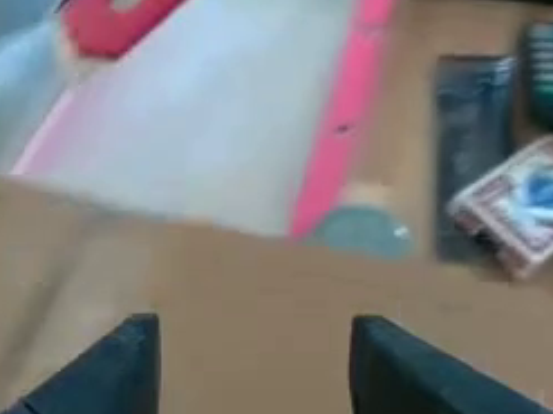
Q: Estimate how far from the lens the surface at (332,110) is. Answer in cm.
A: 58.3 cm
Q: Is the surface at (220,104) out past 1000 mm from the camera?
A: no
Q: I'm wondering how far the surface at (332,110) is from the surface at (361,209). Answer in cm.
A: 11.2 cm
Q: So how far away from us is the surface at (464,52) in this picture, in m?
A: 0.617 m
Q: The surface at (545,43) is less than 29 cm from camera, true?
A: no
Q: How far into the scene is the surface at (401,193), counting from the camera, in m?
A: 0.537 m
